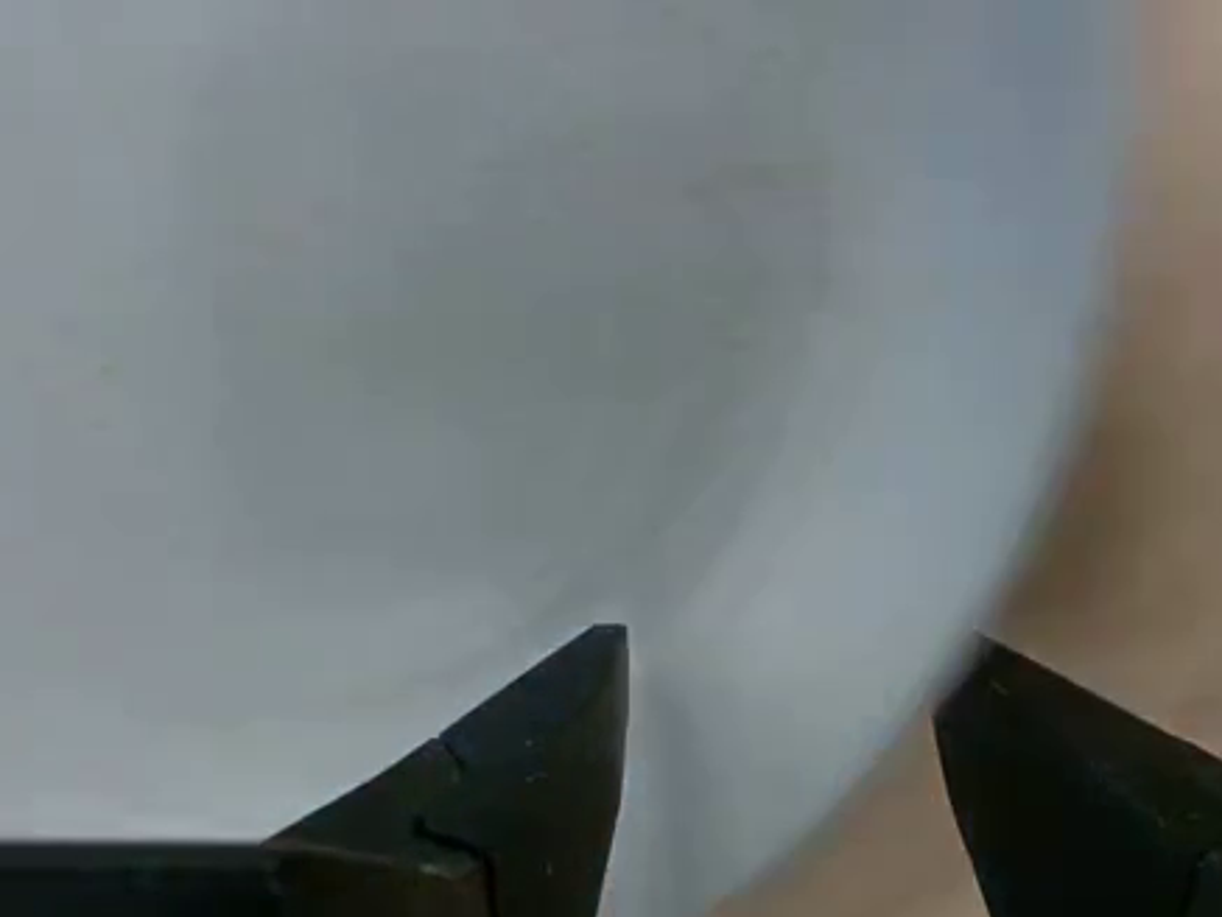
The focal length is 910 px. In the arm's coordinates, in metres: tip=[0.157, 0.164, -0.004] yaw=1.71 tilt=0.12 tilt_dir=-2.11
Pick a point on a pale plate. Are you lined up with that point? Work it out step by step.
Pale plate: at (370, 364)
Where the gripper would land: (795, 633)
Gap right in the image ≈ -0.054 m
Gap up in the image ≈ 0.036 m
Image right, in the arm's axes = (cos(yaw), sin(yaw)) = (cos(1.71), sin(1.71)) = (-0.139, 0.990)
Image up, in the arm's axes = (-sin(yaw), cos(yaw)) = (-0.990, -0.139)
Move = gap right × image right + gap up × image up = -0.054 × (-0.139, 0.990) + 0.036 × (-0.990, -0.139) = (-0.028, -0.058) m
Goal = tip + move = (0.157, 0.164) + (-0.028, -0.058) = (0.129, 0.106) m
Length of the move = √((-0.028)² + (-0.058)²) = 0.064 m
Lined up (within 0.02 m)? 0.064 ≥ 0.02, so no
